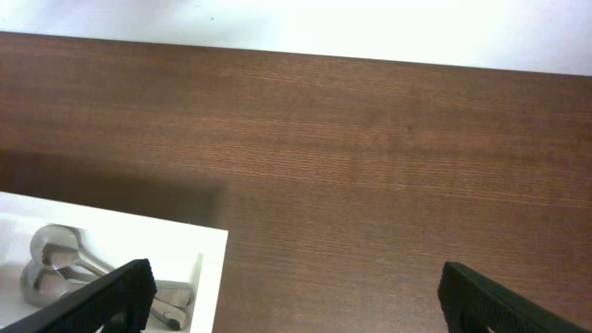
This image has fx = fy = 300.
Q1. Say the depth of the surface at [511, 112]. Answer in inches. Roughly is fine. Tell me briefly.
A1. The estimated depth of the surface at [511, 112] from the camera is 13 inches.

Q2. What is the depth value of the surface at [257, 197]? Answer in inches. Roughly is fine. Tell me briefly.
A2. Relative to the camera, the surface at [257, 197] sits at a depth of 13 inches.

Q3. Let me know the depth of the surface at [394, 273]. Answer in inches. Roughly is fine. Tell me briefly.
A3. In camera coordinates, the surface at [394, 273] has a depth of 12 inches.

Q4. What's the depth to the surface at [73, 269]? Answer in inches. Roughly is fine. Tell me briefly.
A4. Seen from the camera, the surface at [73, 269] lies at a depth of 12 inches.

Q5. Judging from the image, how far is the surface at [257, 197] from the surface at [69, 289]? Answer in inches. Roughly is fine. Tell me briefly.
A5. The surface at [257, 197] and the surface at [69, 289] are 8 inches apart.

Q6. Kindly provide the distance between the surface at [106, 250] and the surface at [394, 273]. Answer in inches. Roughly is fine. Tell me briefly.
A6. A string stretched from the surface at [106, 250] to the surface at [394, 273] would measure 12 inches.

